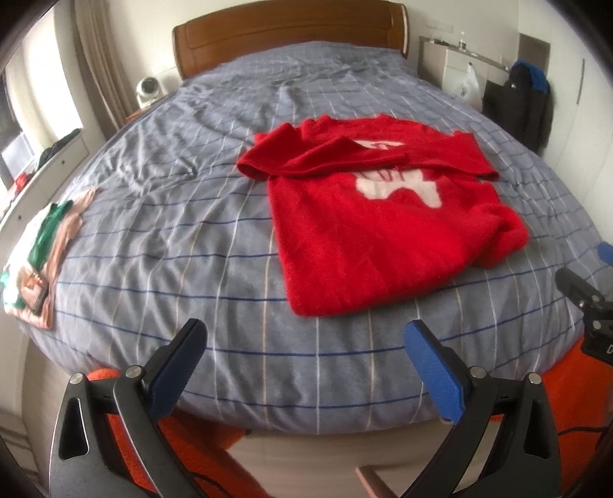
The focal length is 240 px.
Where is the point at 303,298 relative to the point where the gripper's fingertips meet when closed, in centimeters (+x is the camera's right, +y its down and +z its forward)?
(0.0, 0.3, 6.6)

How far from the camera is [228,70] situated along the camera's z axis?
1.072m

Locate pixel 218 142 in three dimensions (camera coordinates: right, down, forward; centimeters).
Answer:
(-17.5, -22.7, 42.4)

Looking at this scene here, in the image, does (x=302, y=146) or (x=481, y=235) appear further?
(x=302, y=146)

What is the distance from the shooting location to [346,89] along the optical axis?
644mm

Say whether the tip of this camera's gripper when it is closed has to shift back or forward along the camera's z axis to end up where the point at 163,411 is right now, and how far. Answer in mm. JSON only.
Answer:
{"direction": "back", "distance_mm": 71}

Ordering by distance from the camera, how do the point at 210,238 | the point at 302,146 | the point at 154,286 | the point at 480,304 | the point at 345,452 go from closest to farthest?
the point at 480,304
the point at 154,286
the point at 210,238
the point at 302,146
the point at 345,452

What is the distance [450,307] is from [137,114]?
6.953 feet

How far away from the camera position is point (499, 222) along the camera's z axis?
0.209 m

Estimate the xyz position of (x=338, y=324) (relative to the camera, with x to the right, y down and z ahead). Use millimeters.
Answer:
(31, 62, 203)

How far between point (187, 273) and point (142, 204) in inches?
7.45

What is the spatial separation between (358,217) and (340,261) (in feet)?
0.207

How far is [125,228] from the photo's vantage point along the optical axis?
29.0 cm

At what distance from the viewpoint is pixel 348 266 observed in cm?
21.2

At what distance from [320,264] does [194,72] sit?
6.540 feet

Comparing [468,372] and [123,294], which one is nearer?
[468,372]

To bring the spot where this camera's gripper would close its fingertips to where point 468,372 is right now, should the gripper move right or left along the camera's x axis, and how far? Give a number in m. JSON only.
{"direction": "right", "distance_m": 0.059}

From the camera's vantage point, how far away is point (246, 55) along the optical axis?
1.127 meters

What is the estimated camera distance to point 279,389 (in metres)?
0.185

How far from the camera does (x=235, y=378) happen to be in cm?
18.7

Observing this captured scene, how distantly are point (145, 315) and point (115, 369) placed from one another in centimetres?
8.1

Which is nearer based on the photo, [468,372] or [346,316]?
[468,372]

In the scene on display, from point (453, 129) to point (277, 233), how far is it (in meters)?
0.506

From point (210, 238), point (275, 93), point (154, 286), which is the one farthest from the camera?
point (275, 93)

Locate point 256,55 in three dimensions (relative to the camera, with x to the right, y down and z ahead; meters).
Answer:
(-0.296, -1.238, 1.072)

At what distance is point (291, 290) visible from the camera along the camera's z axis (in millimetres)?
202

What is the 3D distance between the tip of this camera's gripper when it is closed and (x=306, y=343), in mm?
80
